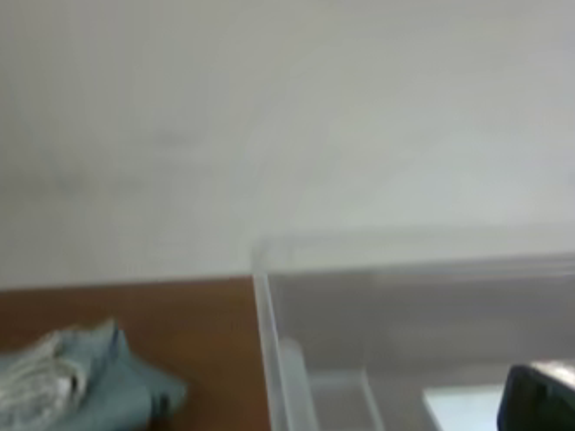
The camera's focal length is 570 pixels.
The garment at (46, 398) is on the left or the right of the end effector? Answer: left
The container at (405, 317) is on the left or the right of the end effector? Answer: right
In the approach direction, what's the distance between the fingertips and the garment at (46, 398)? A rough figure will do. Answer: approximately 181 mm
